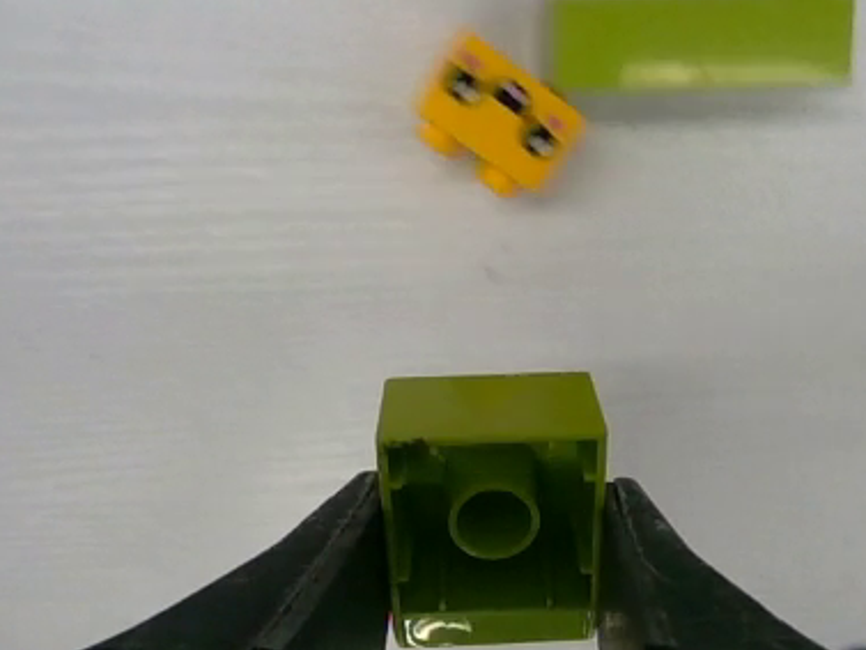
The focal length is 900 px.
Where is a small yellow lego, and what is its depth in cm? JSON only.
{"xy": [501, 115], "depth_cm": 18.4}
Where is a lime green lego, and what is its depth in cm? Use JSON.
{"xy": [490, 501], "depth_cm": 14.0}
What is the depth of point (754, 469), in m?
0.25
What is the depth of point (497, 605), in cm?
13.7
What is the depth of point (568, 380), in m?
0.14
